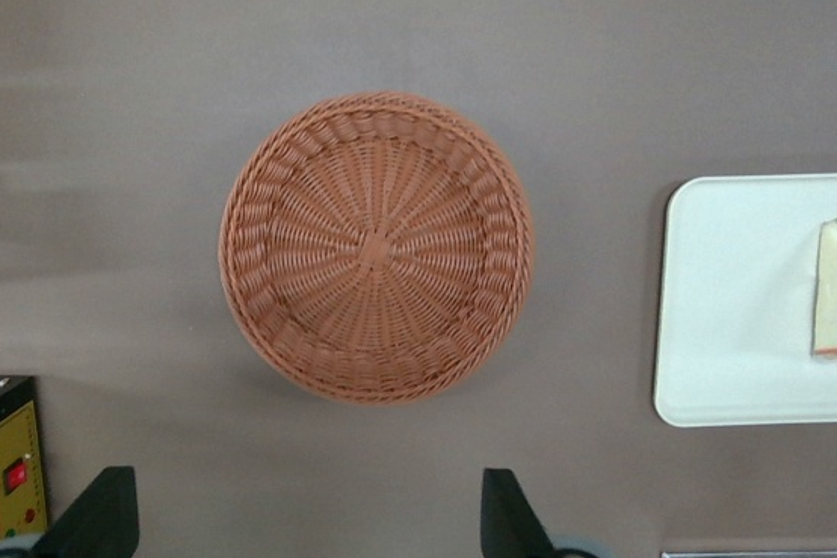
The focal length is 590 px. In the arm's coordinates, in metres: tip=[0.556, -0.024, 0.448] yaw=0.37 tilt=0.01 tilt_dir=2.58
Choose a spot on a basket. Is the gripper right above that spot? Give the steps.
Basket: pixel (378, 236)
Spot straight below the gripper: (345, 273)
Gap right in the picture ≈ 0.033 m
Gap up in the picture ≈ 0.038 m
Picture right, in the arm's axes = (cos(yaw), sin(yaw)) = (cos(0.37), sin(0.37)) = (0.932, 0.362)
Picture up, in the arm's axes = (-sin(yaw), cos(yaw)) = (-0.362, 0.932)
Move = gap right × picture right + gap up × picture up = 0.033 × (0.932, 0.362) + 0.038 × (-0.362, 0.932) = (0.017, 0.047) m
Target = tip + move = (0.556, -0.024) + (0.017, 0.047) = (0.573, 0.023) m
Length of the move = √(0.017² + 0.047²) = 0.050 m
Lined up (within 0.02 m)? 0.050 ≥ 0.02, so no
